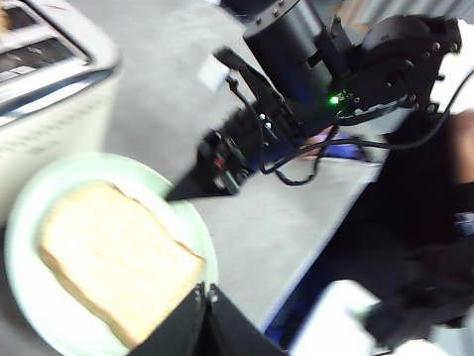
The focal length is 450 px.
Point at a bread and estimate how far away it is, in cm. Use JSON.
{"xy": [106, 247], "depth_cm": 44.8}
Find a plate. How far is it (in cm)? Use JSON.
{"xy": [56, 315], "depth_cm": 41.5}
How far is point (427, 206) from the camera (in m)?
1.00
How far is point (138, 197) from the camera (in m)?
0.49
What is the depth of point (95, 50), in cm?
46.2
